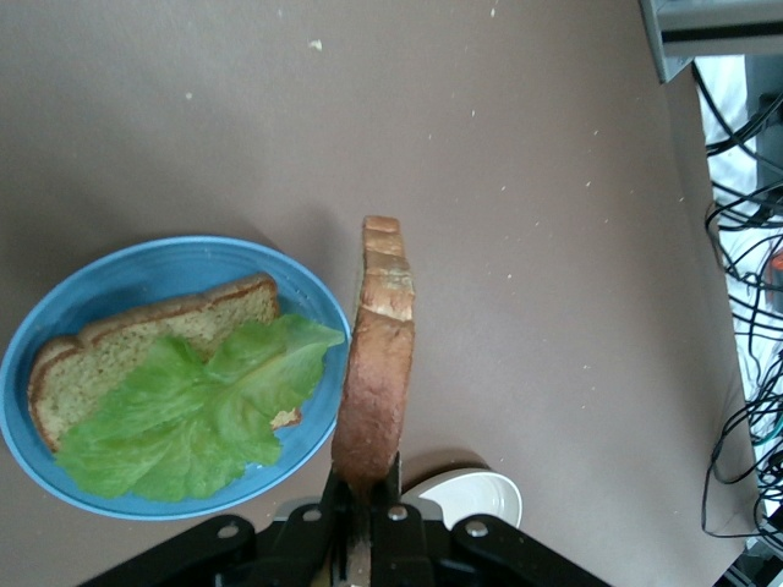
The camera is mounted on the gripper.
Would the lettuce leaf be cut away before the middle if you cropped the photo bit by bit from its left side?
yes
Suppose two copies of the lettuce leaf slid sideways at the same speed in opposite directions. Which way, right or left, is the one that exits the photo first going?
left
